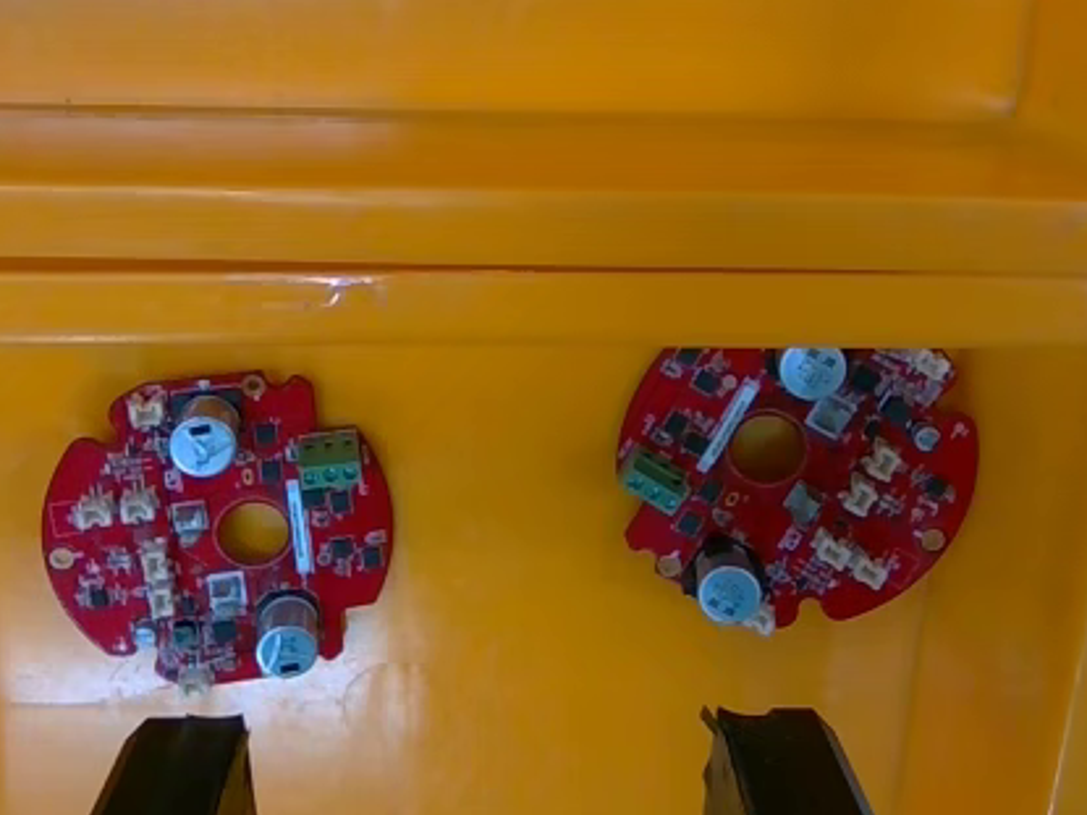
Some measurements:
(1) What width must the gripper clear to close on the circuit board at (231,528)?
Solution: The circuit board at (231,528): about 3.7 in.
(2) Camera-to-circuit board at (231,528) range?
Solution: The circuit board at (231,528) sits about 11.1 in away.
